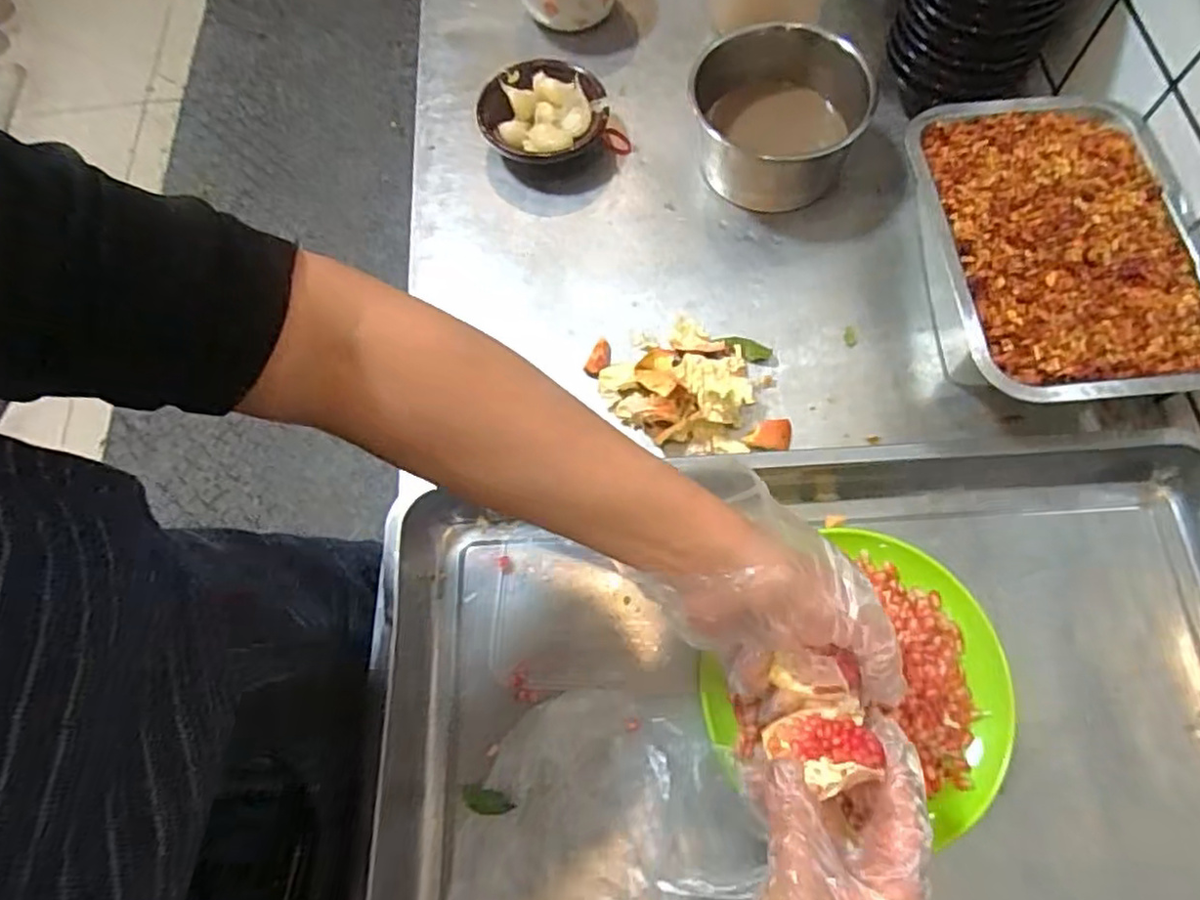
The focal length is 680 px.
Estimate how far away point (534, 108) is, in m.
0.632
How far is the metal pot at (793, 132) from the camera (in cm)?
62.2
